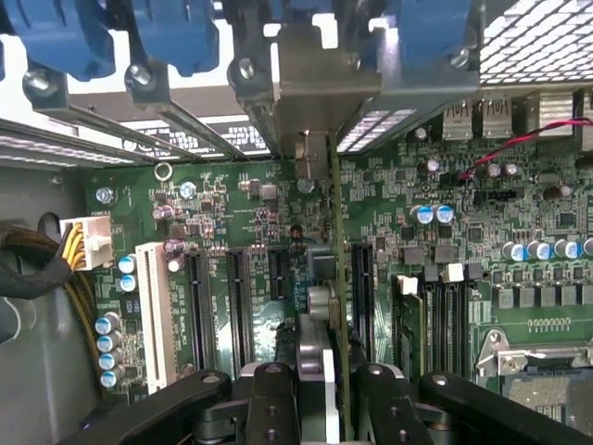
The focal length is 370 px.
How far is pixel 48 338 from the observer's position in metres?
0.161

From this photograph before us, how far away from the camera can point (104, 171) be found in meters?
0.179

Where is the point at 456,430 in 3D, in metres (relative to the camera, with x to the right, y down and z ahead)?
(0.040, 0.051, 0.090)

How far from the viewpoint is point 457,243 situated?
0.182 metres

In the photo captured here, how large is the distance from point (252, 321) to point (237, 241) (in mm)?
41

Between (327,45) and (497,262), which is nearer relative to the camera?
(327,45)

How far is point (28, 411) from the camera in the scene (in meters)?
0.148

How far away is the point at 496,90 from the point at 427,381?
11.5cm

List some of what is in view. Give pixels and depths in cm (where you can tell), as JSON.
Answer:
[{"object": "gpu", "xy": [338, 236]}, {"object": "blue clips", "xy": [177, 38], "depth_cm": 6.0}, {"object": "green motherboard", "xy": [251, 233], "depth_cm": 18.2}]

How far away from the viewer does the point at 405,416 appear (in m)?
0.081

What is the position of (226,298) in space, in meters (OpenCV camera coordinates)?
(-0.035, 0.036, 0.184)

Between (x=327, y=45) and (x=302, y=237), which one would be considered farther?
(x=302, y=237)

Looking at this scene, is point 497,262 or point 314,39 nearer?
point 314,39

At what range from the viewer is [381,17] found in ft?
0.218

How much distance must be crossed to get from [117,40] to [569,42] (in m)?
0.116

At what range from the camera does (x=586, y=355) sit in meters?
0.183

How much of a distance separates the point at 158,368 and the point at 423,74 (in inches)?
6.67

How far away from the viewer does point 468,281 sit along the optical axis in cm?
17.9
